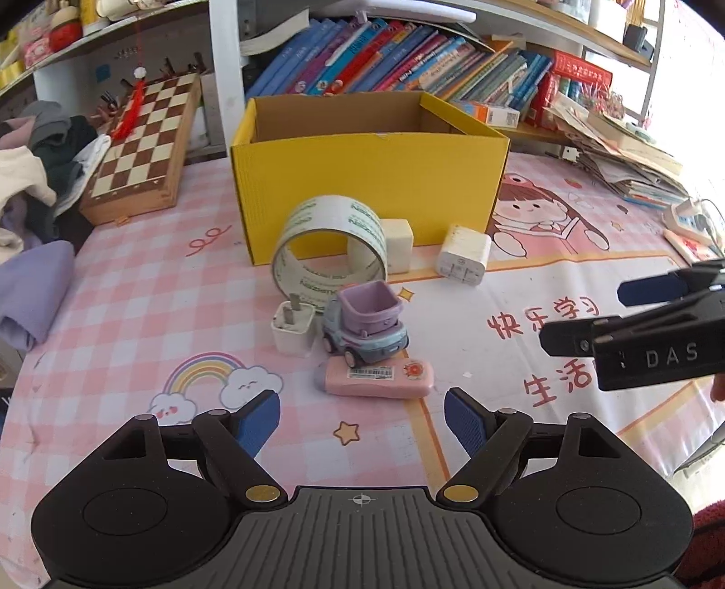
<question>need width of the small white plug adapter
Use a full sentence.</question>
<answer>The width across the small white plug adapter works out to 32 mm.</answer>
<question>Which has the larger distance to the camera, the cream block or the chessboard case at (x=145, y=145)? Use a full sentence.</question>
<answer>Comparing the cream block with the chessboard case at (x=145, y=145), the object at greater depth is the chessboard case.</answer>
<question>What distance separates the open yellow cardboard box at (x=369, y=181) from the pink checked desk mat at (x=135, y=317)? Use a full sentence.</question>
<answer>As the crow flies, the open yellow cardboard box to the pink checked desk mat is 240 mm.</answer>
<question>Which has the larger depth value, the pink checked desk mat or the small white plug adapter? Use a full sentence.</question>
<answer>As for the pink checked desk mat and the small white plug adapter, the farther away is the pink checked desk mat.</answer>
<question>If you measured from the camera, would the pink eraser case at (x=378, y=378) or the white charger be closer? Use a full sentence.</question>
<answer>Checking the pink eraser case at (x=378, y=378) against the white charger, the one with less depth is the pink eraser case.</answer>
